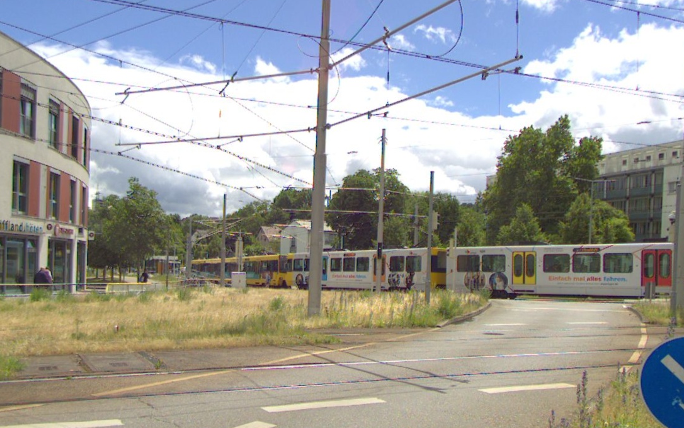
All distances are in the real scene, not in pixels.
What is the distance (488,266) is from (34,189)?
2917 cm

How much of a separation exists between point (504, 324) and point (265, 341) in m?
7.56

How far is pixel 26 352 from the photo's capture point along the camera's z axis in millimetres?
9226

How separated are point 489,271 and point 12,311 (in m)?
33.8

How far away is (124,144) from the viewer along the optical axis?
762 inches

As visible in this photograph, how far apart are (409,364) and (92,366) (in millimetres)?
4663

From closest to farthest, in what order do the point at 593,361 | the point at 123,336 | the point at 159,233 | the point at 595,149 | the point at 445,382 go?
the point at 445,382 < the point at 593,361 < the point at 123,336 < the point at 159,233 < the point at 595,149

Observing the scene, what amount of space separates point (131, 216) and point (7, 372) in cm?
3762

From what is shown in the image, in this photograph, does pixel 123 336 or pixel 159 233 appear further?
pixel 159 233

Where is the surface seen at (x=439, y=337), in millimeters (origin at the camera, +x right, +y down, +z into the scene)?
(1980, 2463, 13062)

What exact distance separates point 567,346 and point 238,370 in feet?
22.9

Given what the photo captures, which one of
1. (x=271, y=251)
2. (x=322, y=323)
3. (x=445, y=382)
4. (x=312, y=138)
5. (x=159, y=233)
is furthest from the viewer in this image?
(x=271, y=251)

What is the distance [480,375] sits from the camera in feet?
28.9

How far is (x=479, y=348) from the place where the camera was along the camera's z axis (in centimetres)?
1156

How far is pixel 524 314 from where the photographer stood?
1973 centimetres

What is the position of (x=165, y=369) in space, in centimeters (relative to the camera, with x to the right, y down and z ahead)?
(-242, 204, 815)

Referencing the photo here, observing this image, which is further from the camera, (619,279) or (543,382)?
(619,279)

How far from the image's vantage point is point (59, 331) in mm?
11820

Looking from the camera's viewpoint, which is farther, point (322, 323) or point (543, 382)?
point (322, 323)

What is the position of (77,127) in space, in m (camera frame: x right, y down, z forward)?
(-17.71, -5.65, 40.15)

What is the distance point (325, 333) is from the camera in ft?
41.6

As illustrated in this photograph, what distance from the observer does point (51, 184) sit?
35.7 meters

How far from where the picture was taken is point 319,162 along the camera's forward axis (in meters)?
17.2
